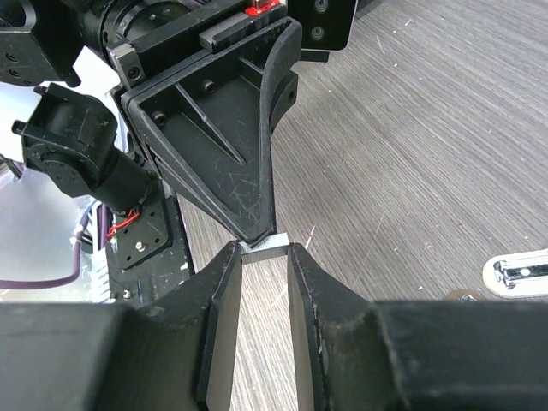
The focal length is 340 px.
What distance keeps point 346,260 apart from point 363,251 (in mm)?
16

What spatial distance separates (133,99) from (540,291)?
0.26 metres

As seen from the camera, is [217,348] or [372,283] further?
[372,283]

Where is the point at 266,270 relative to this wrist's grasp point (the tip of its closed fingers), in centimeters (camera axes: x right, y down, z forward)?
(0.0, 3.7, 15.6)

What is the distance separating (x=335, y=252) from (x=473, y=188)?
11.8cm

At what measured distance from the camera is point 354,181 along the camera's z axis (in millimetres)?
311

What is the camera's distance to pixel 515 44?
306 millimetres

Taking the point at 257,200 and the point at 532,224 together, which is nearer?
the point at 257,200

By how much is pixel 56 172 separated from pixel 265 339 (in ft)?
0.82

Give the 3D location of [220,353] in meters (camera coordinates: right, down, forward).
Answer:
(-0.013, 0.037, 0.087)

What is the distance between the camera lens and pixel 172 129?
15.3 centimetres

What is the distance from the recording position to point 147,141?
15.1 centimetres

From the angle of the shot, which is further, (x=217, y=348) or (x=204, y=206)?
(x=204, y=206)

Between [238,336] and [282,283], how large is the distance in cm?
5.8

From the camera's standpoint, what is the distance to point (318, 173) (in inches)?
13.09

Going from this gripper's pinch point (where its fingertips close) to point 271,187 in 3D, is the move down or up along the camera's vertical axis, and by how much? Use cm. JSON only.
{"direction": "up", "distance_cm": 2.7}

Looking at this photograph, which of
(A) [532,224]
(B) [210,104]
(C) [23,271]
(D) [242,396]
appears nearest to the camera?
(B) [210,104]

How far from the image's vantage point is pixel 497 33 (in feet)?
1.05

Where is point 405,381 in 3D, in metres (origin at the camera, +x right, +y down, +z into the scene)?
(0.013, 0.016, 0.031)

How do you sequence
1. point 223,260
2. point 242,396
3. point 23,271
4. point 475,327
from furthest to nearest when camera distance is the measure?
point 23,271, point 242,396, point 223,260, point 475,327

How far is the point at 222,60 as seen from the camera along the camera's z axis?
0.16m

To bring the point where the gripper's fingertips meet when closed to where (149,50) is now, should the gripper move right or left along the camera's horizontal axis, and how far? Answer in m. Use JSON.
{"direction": "left", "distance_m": 0.051}

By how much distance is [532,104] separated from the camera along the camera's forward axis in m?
0.27

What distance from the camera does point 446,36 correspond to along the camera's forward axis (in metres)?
0.34

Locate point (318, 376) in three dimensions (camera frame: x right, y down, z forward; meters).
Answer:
(0.009, 0.031, 0.062)

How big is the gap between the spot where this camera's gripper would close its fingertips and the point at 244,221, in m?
0.02

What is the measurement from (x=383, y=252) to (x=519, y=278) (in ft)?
0.29
